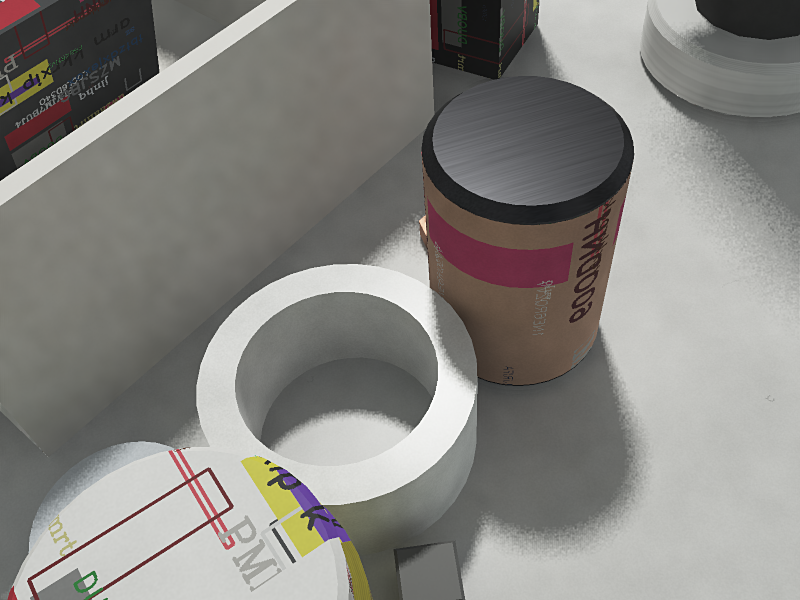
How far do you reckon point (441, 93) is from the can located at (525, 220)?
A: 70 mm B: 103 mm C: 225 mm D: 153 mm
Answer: C
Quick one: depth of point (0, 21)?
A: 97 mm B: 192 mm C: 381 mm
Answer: C
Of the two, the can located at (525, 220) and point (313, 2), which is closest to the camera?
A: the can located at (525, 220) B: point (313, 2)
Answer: A
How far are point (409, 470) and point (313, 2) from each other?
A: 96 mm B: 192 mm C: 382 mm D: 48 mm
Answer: B
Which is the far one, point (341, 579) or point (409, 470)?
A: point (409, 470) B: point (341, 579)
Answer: A
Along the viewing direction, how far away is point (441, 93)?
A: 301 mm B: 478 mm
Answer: B
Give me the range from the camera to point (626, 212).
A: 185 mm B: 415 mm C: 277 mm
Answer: B
